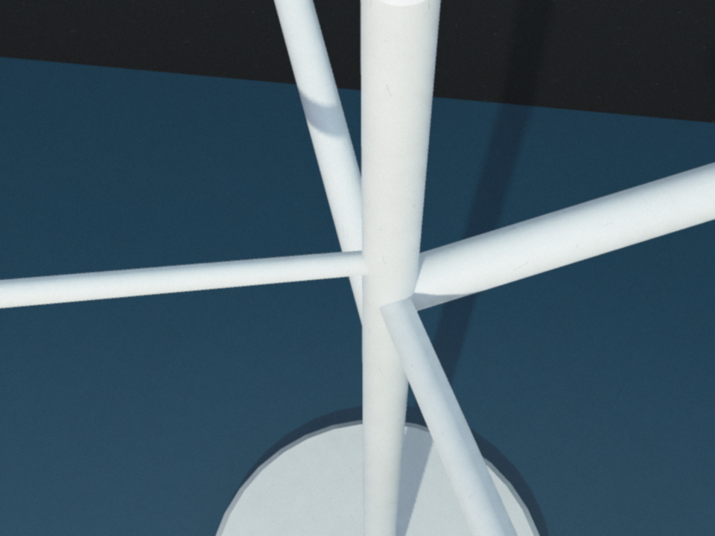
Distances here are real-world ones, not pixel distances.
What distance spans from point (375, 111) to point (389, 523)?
264 mm

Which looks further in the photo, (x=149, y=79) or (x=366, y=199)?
(x=149, y=79)

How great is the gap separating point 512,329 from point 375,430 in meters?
0.272

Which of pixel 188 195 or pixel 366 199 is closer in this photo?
pixel 366 199

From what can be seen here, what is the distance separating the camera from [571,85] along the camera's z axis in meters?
0.659

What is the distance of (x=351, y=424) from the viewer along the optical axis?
59.2cm

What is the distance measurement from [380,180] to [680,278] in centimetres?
42.9

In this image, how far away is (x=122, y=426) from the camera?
606 mm

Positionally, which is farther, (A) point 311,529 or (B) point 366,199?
(A) point 311,529

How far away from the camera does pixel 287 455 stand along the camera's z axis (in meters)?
0.585

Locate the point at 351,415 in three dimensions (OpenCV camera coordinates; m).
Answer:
(-0.003, 0.068, 0.608)

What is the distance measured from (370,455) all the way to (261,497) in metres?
0.201

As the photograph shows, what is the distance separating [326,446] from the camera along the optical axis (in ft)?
1.925

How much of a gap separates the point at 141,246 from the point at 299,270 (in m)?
0.391

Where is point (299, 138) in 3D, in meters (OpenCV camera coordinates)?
(-0.030, -0.066, 0.672)

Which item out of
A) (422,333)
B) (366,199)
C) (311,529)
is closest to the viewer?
(366,199)

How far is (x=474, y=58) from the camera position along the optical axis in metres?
0.648

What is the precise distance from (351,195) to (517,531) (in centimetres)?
29.1

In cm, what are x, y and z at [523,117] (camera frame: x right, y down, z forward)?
(8.5, -7.8, 67.7)

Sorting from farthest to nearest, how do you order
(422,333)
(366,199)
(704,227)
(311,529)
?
(704,227) → (311,529) → (422,333) → (366,199)

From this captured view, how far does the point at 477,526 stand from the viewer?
0.236m

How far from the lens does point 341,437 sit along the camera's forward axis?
589 mm

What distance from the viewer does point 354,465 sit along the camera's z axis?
0.583m
